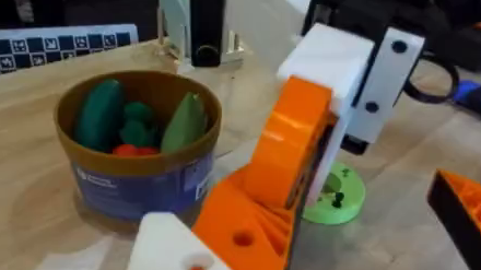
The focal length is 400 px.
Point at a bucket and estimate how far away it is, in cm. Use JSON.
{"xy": [132, 186], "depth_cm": 29.7}
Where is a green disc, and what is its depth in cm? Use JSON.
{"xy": [336, 208], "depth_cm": 38.3}
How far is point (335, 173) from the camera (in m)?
0.423
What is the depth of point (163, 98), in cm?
39.7
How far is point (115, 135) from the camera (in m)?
0.362
